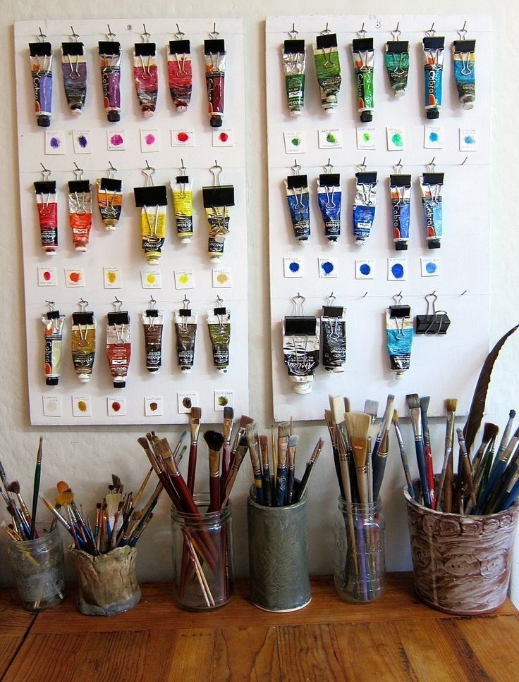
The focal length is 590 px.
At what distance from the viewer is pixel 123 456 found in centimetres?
120

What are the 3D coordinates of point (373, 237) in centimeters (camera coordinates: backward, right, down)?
(-116, 22, -20)

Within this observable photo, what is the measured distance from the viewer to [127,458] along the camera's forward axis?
3.93 ft

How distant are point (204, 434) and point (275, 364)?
19 cm

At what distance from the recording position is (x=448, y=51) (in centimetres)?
113

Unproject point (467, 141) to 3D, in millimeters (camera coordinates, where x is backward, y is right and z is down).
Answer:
(-1146, 404, -389)

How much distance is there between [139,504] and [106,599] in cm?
19

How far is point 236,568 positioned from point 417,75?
1050mm

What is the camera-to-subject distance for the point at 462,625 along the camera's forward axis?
1.02 m

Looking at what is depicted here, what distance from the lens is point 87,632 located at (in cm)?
103

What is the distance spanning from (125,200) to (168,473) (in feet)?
1.74

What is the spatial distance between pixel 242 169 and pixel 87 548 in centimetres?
77

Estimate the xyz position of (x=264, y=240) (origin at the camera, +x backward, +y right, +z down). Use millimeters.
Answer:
(-1167, 9, -199)

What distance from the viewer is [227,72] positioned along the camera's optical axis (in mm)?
1127

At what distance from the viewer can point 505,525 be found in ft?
3.35

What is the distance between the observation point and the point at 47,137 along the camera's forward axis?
3.75 ft

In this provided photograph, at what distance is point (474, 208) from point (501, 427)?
0.45m

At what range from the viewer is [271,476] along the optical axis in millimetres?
1083
